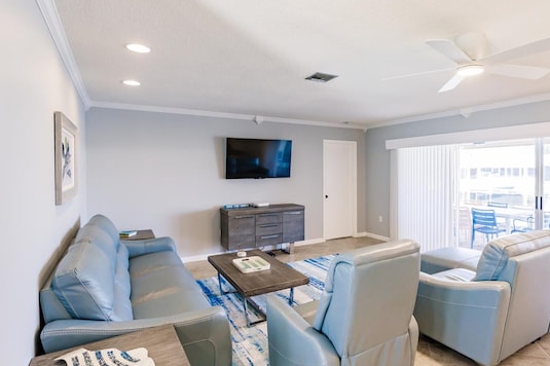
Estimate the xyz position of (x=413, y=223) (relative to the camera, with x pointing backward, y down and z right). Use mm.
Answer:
(-5430, 725, 2494)

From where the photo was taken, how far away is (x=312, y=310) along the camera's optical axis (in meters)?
2.12

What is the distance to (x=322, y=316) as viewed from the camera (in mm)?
1723

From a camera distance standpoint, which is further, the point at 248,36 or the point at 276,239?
the point at 276,239

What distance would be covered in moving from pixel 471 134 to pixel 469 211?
1.29 metres

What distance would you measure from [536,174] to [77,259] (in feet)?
16.5

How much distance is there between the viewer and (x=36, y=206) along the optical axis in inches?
63.7

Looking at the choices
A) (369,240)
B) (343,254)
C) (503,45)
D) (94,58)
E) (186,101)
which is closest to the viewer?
(343,254)

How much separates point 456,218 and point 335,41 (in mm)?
3991

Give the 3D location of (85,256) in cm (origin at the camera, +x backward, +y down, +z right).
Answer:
(-194, 43, -111)

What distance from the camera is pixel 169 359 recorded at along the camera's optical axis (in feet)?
4.67

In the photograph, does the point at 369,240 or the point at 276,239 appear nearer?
the point at 276,239

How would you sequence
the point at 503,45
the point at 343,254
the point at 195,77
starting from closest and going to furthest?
the point at 343,254
the point at 503,45
the point at 195,77

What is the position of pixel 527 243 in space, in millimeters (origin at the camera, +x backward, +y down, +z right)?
(-2091, 425, 1789)

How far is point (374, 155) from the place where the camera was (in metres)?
6.17

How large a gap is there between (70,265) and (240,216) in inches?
119

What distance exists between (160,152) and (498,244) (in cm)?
421

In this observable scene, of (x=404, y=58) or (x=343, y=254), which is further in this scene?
(x=404, y=58)

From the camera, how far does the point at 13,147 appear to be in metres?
1.27

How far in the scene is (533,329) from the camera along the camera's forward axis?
7.38ft

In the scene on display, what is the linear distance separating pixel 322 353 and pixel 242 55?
2146mm

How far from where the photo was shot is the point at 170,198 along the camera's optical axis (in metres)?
4.75

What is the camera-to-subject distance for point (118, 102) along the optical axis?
14.2 feet
